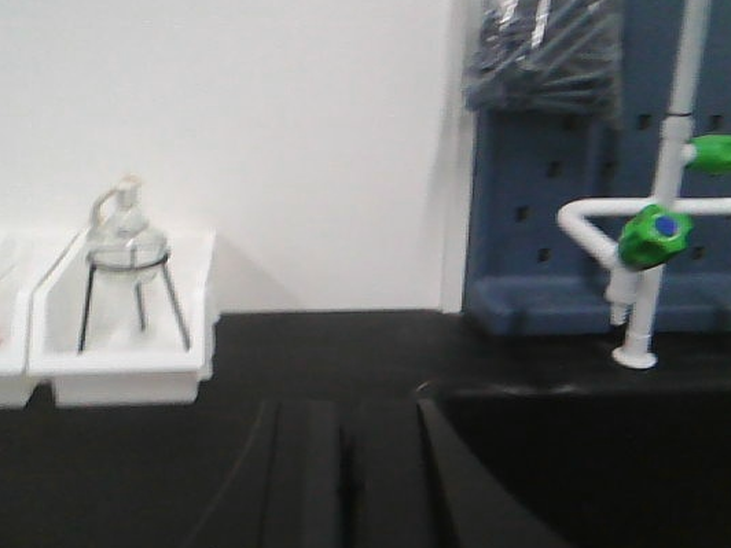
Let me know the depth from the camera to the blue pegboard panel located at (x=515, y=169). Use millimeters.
817 mm
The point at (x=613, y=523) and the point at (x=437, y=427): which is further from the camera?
the point at (x=613, y=523)
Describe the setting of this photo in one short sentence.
It looks like a laboratory bench with a black top in front of a white wall.
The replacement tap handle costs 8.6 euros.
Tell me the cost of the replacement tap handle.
The replacement tap handle costs 8.6 euros.
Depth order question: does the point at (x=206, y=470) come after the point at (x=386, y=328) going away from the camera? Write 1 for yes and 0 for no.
0
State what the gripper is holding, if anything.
The gripper does not appear to be holding anything.
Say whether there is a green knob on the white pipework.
Yes, there is.
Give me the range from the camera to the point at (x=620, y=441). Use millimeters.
752 mm
